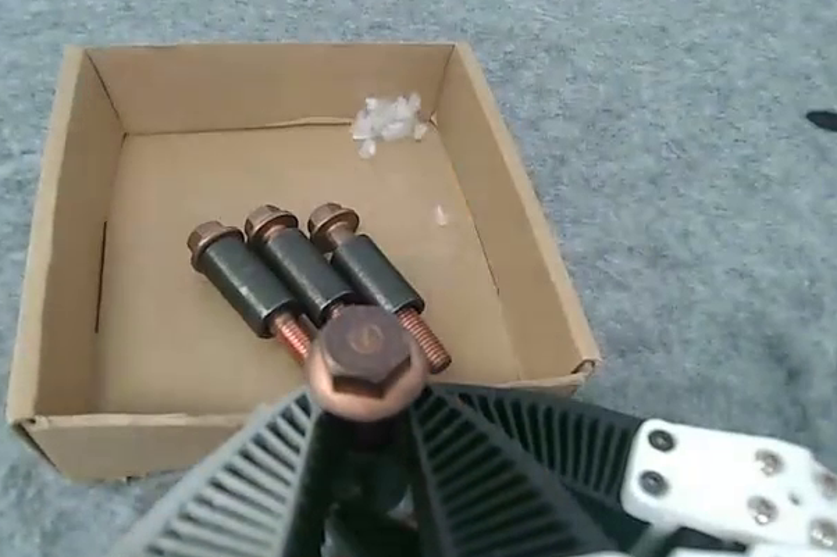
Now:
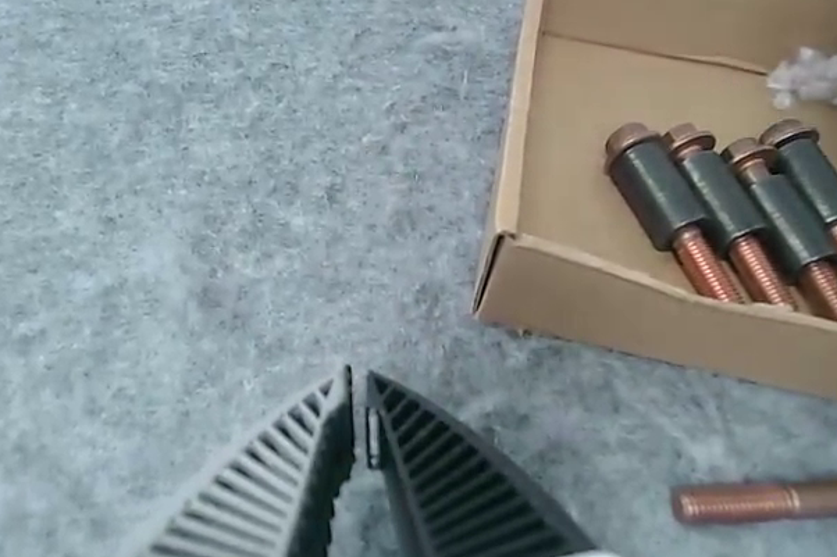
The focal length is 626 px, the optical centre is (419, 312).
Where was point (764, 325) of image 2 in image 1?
hidden
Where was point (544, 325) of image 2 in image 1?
[143, 467]
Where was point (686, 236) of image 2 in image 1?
[278, 321]
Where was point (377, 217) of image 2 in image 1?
out of view
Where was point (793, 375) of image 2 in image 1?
hidden
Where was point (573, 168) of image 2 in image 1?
[170, 276]
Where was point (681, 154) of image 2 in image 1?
[265, 236]
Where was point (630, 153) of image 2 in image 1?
[209, 251]
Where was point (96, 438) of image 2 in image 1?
out of view
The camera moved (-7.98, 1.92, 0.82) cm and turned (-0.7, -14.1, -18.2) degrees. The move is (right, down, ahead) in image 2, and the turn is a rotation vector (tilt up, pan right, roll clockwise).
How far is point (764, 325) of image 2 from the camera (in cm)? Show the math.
In image 1: hidden, so can't triangulate
Depth ≈ 16.0 cm
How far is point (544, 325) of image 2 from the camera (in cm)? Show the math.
In image 1: (143, 467)
Lens distortion: small
With the camera's turn undone = (143, 467) rotated by (0.7, 14.1, 18.2) degrees = (281, 384)
Parallax in x = 281 - 544 = -263 px
Pixels from centre = 281 - 419 = -138 px
Depth = (focal length * move right - pixels from centre * move ahead) / parallax = (626 * (-7.98) - (-138) * 0.82) / (-263) = (-4995.48 - (-113.16)) / (-263) = -4882.32 / (-263) = 18.6 cm
